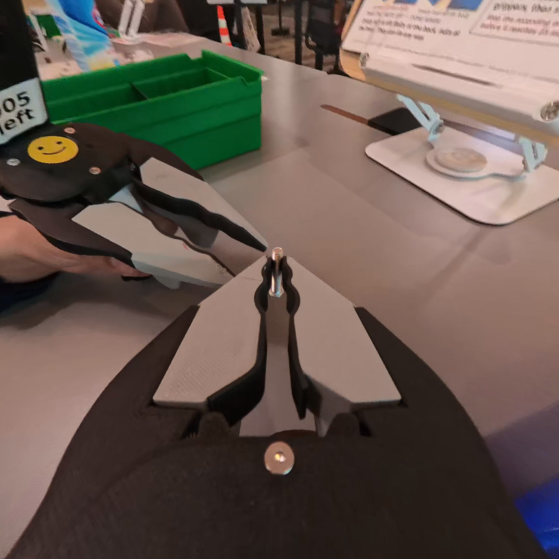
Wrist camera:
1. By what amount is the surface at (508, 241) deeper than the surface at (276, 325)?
4.7 cm
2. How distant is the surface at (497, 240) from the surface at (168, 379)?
33.5 cm
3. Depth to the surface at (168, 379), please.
6.9 cm
